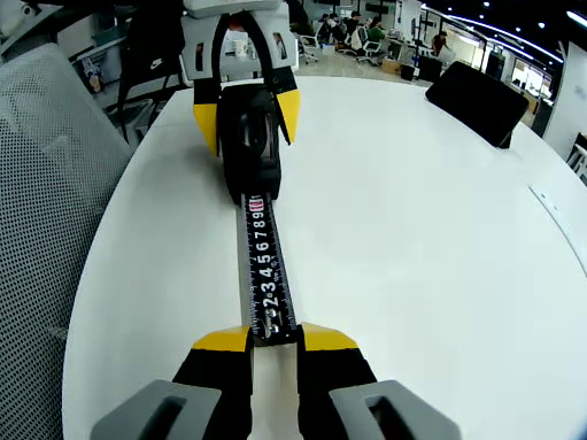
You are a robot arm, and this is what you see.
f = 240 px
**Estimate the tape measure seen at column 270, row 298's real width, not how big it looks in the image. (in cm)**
2.1

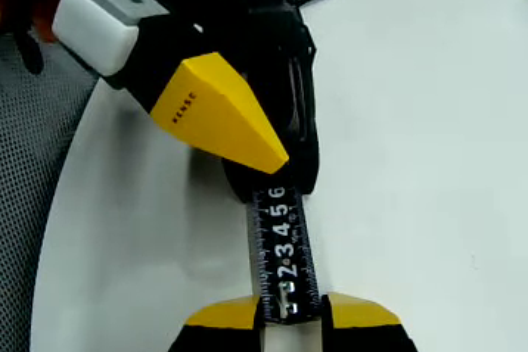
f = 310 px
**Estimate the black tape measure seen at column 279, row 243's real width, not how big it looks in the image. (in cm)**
2.4

